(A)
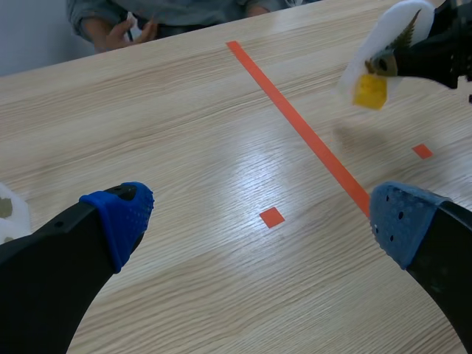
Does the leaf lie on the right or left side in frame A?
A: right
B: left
A
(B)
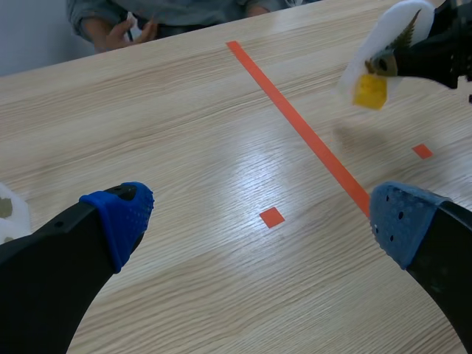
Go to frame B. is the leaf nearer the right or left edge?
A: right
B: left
A
